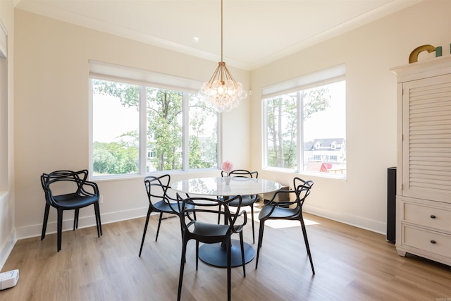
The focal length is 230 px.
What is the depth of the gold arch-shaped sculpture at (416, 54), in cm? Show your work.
Opposite edges: (408, 62), (434, 46)
Real size ≈ 32.6 cm
Size in the image = √((434 − 408)² + (62 − 46)²) = 31 px
Distance = focal length × real size ÷ size in the image = 230 × 32.6 ÷ 31 = 241.9 cm
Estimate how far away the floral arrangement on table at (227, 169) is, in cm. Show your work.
Opposite edges: (227, 160), (227, 176)
Real size ≈ 18.1 cm
Size in the image = 176 − 160 = 16 px
Distance = focal length × real size ÷ size in the image = 230 × 18.1 ÷ 16 = 260.2 cm
